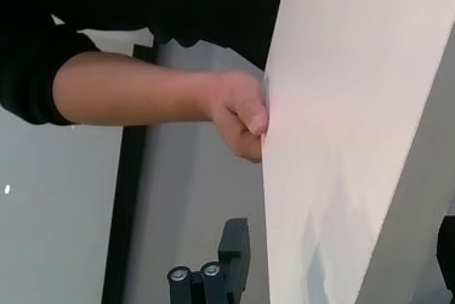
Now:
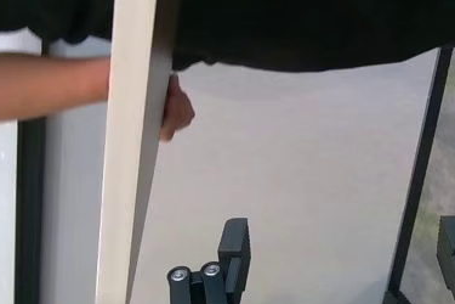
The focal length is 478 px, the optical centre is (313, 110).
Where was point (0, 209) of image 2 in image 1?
[105, 163]
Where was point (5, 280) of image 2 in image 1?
[103, 227]
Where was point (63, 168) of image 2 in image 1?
[162, 133]
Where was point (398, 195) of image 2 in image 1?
out of view
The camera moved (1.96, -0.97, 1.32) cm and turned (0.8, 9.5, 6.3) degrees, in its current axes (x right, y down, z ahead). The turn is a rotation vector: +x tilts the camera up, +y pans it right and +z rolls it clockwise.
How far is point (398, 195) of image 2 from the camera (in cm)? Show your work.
In image 1: out of view, so can't triangulate
Depth by eye ≈ 142.5 cm
